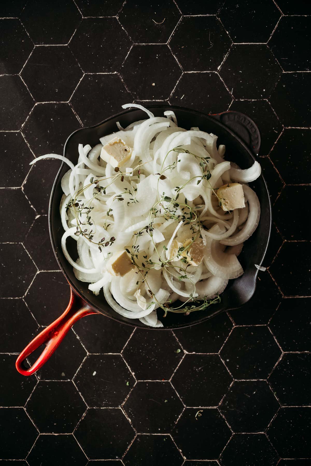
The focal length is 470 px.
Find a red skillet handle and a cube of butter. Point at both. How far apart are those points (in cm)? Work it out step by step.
Red skillet handle: pixel (53, 334), depth ≈ 57.5 cm
Cube of butter: pixel (116, 152), depth ≈ 53.6 cm
Offset across the image ≈ 23.2 cm
Depth offset = 57.5 - 53.6 = 3.9 cm
Distance = √(offset across the image² + depth offset²) = √(23.2² + 3.9²) = 23.5 cm
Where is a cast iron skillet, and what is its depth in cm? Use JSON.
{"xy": [251, 254], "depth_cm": 58.4}
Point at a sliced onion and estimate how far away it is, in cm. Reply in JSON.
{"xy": [249, 221], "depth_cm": 57.2}
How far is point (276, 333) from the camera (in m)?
0.670
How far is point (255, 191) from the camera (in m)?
0.586
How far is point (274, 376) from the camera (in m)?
0.674
